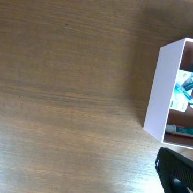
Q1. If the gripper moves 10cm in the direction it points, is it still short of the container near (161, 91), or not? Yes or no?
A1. yes

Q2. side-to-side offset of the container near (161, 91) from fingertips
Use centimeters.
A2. 17.1cm right

